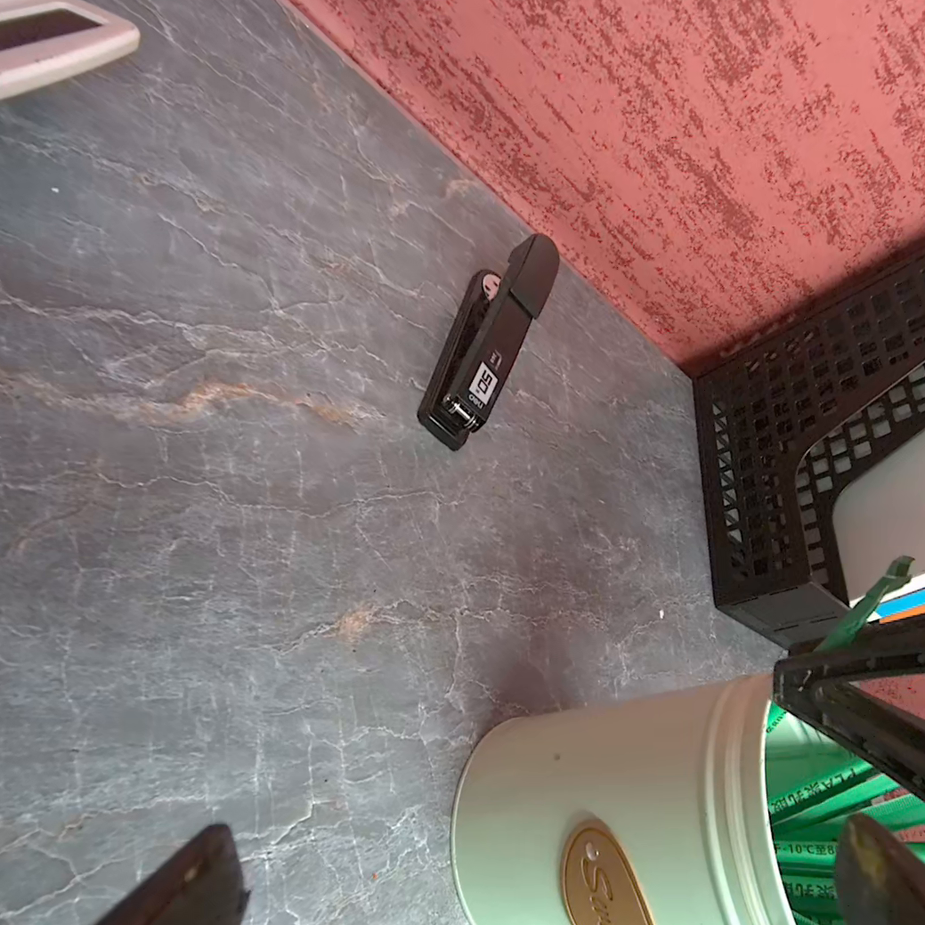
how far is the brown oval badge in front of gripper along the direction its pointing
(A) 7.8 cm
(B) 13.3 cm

A

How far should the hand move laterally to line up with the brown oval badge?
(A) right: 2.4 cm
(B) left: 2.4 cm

A

